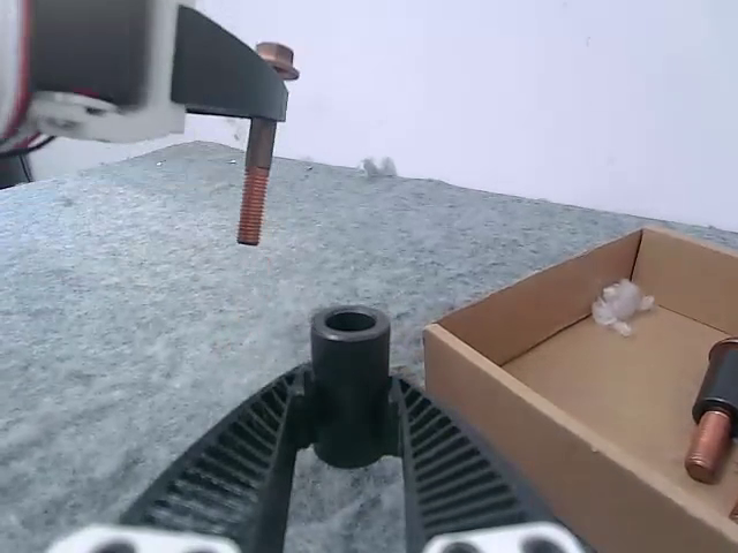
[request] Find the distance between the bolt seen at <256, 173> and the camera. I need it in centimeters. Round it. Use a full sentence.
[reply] Along the camera's viewing axis, the bolt seen at <256, 173> is 19 centimeters out.
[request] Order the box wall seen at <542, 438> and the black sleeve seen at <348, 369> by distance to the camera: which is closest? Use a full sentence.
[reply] Comparing the box wall seen at <542, 438> with the black sleeve seen at <348, 369>, the nearer to the camera is the black sleeve.
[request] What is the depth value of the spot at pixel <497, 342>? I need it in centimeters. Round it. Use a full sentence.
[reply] The estimated depth of the spot at pixel <497, 342> from the camera is 23 centimeters.
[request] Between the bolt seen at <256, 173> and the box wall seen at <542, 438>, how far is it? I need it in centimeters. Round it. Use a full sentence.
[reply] Between the box wall seen at <542, 438> and the bolt seen at <256, 173>, the distance is 13 centimeters.
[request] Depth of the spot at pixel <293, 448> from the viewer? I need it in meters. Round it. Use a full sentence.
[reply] From the lens, the spot at pixel <293, 448> is about 0.11 meters away.
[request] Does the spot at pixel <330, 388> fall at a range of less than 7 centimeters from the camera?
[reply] no
